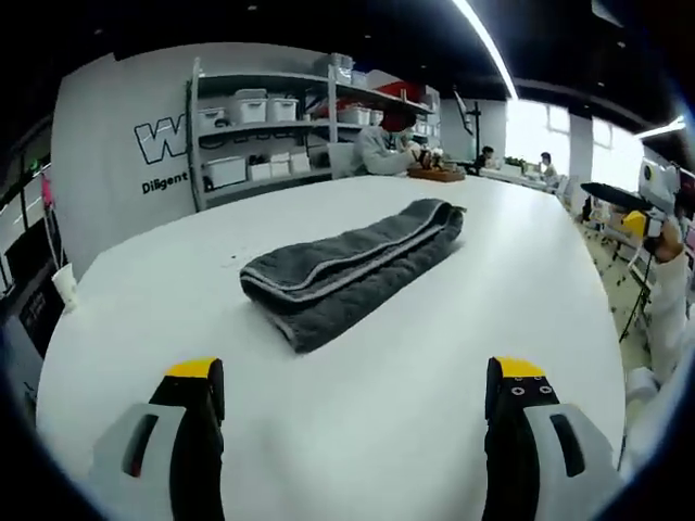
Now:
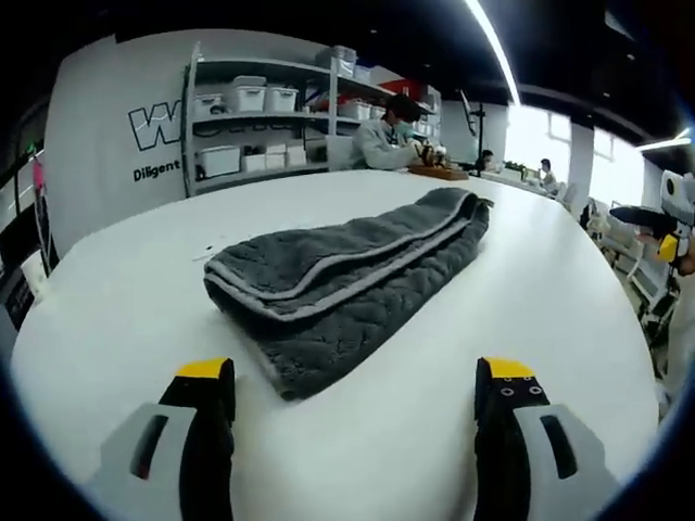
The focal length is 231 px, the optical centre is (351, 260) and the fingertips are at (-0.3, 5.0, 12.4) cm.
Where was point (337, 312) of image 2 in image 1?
[330, 297]
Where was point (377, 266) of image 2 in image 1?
[359, 266]
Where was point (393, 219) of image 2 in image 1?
[377, 230]
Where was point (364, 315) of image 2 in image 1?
[347, 299]
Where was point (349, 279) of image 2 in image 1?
[338, 276]
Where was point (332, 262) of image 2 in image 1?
[327, 265]
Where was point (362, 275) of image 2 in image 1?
[347, 273]
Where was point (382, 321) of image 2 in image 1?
[360, 303]
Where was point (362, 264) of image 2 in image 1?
[348, 265]
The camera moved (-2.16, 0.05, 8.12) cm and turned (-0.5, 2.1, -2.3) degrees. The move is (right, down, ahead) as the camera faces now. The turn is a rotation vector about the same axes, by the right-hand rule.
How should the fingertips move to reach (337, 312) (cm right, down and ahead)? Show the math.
In image 1: (330, 297)
Lens distortion: small
Without the rotation = (330, 297) rotated by (0.5, -2.1, 2.3) degrees = (320, 294)
Disparity in y = 294 - 312 = -18 px
Pixels from centre = 294 - 260 = 34 px
Depth = (focal length * move down - pixels from centre * move ahead) / disparity = (231 * 0.05 - 34 * 8.12) / (-18) = (11.55 - 276.08) / (-18) = -264.53 / (-18) = 14.7 cm
Right of the camera = (x - centre x) * depth / focal length = (337 - 351) * 14.7 / 231 = -0.9 cm
Down from the camera = (y - centre y) * depth / focal length = (312 - 260) * 14.7 / 231 = 3.3 cm
From the fingertips = (right, down, depth) - fingertips = (-0.9, 3.3, 14.7) - (-0.3, 5.0, 12.4) = (-0.6, -1.7, 2.3) cm
If I closed now, would that point be between the fingertips? no
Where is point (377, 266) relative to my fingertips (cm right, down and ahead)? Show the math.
In image 1: (359, 266)
Lens distortion: small
Without the rotation = (359, 266) rotated by (0.5, -2.1, 2.3) degrees = (350, 264)
Disparity in x = 350 - 377 = -27 px
Pixels from centre = 350 - 351 = -1 px
Depth = (focal length * move right - pixels from centre * move ahead) / disparity = (231 * (-2.16) - (-1) * 8.12) / (-27) = (-498.96 - (-8.12)) / (-27) = -490.84 / (-27) = 18.2 cm
Right of the camera = (x - centre x) * depth / focal length = (377 - 351) * 18.2 / 231 = 2.0 cm
Down from the camera = (y - centre y) * depth / focal length = (266 - 260) * 18.2 / 231 = 0.5 cm
From the fingertips = (right, down, depth) - fingertips = (2.0, 0.5, 18.2) - (-0.3, 5.0, 12.4) = (2.3, -4.5, 5.8) cm
If I closed now, would that point be between the fingertips? no
